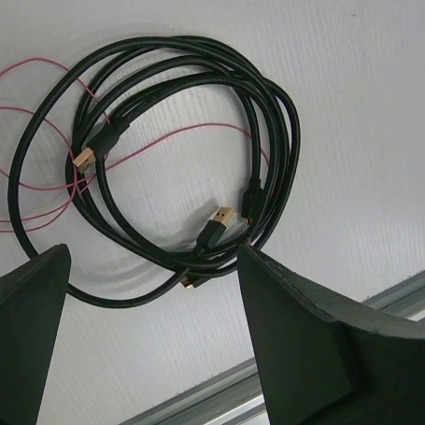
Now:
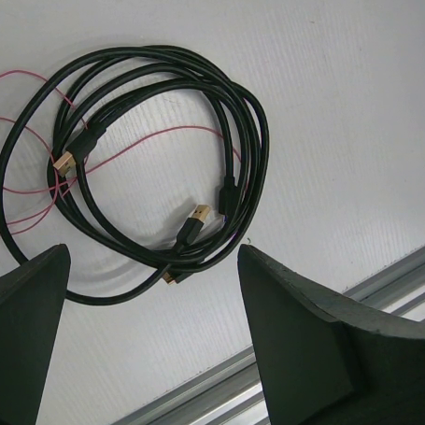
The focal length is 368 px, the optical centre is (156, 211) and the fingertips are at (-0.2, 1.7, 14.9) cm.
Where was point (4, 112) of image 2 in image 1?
[22, 102]
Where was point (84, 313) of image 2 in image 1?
[98, 315]
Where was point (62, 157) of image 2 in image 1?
[82, 153]
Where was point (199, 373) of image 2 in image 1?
[210, 376]
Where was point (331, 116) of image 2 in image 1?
[366, 118]
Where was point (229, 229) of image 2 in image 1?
[252, 233]
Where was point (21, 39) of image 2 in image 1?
[43, 25]
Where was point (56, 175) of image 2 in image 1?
[75, 171]
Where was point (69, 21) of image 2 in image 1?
[94, 7]
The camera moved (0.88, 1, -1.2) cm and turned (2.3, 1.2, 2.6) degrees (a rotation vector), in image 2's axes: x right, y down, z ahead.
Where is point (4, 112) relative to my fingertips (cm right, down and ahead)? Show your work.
Match in image 1: (22, 102)
Lens distortion: small, but the shift is too small to rely on once the turn is undone
Estimated depth ≈ 21.8 cm
Right of the camera = (x − centre x) × depth / focal length = (4 − 156) × 21.8 / 368 = -9.0 cm
Down from the camera = (y − centre y) × depth / focal length = (112 − 211) × 21.8 / 368 = -5.9 cm
Offset = (right, down, depth) − fingertips = (-9.0, -5.9, 21.8) − (-0.2, 1.7, 14.9) = (-8.8, -7.6, 6.9) cm
Between the fingers? no
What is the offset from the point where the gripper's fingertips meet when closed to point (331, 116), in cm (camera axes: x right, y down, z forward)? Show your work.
Match in image 1: (366, 118)
Lens distortion: small
Without the rotation = (366, 118) rotated by (-2.3, -1.2, -2.6) degrees = (350, 126)
Disparity in x = 350 − 331 = 19 px
Pixels from centre = 350 − 156 = 194 px
Depth = (focal length × move right − pixels from centre × move ahead) / disparity = (368 × 0.88 − 194 × (-1.2)) / 19 = (323.84 − (-232.8)) / 19 = 556.64 / 19 = 29.3 cm
Right of the camera ≈ 14.1 cm
Down from the camera ≈ -7.6 cm
Offset = (right, down, depth) − fingertips = (14.1, -7.6, 29.3) − (-0.2, 1.7, 14.9) = (14.3, -9.3, 14.4) cm
Between the fingers? no
